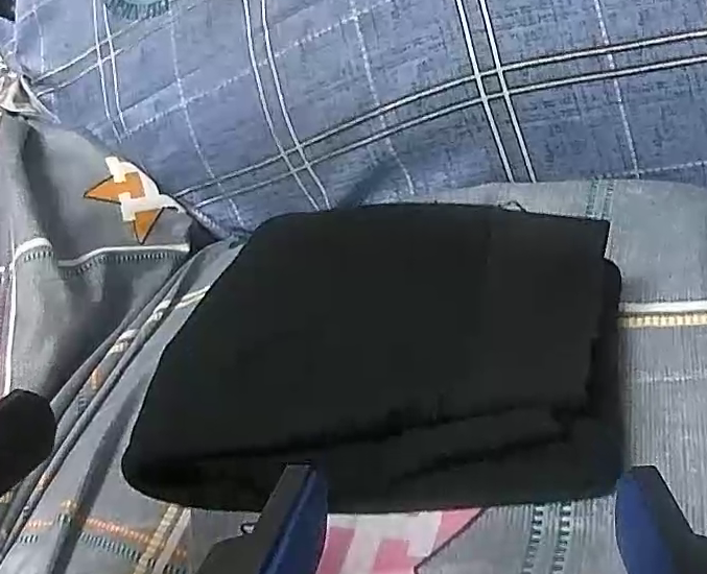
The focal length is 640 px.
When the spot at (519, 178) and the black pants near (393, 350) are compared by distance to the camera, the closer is the black pants near (393, 350).
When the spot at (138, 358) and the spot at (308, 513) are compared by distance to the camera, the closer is the spot at (308, 513).
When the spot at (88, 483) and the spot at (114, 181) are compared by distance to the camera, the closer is the spot at (88, 483).
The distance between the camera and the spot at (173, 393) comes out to 29cm.
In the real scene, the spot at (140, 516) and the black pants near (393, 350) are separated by 15cm, point to point.
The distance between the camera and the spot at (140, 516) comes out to 29cm.
